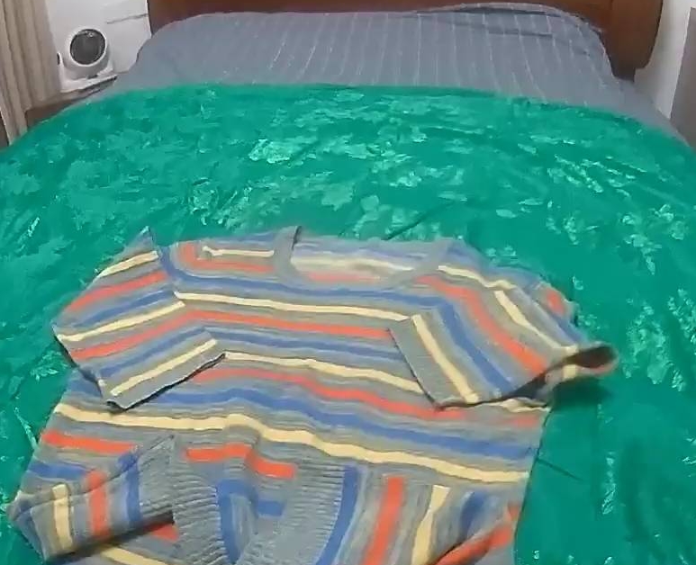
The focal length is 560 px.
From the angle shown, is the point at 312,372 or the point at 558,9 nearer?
the point at 312,372

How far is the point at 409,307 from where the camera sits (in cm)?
48.0

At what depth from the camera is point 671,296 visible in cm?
49.2

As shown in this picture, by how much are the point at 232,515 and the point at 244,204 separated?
452 millimetres

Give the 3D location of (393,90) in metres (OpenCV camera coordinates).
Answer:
(0.089, -0.425, 1.156)

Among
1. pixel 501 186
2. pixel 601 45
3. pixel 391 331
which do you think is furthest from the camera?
pixel 601 45

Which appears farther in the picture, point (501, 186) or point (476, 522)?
point (501, 186)

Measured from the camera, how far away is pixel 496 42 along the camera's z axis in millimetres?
1491

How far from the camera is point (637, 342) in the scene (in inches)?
17.30

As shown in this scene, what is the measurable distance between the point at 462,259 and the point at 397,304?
3.92 inches

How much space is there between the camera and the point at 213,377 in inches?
16.54

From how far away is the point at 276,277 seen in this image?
533mm

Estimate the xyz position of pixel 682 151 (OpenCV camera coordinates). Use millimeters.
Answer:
(662, -309, 968)

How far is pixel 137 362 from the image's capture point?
1.427 feet

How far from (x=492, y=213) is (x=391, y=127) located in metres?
0.358

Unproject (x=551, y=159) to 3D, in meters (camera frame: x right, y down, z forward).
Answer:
(0.301, -0.200, 0.792)

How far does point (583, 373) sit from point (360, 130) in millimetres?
637

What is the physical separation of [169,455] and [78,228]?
44.3cm

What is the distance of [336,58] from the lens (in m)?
1.457

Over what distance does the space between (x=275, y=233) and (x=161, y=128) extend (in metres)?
0.567

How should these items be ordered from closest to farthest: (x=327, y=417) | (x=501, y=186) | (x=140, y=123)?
(x=327, y=417)
(x=501, y=186)
(x=140, y=123)

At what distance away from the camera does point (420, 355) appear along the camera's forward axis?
0.425 meters
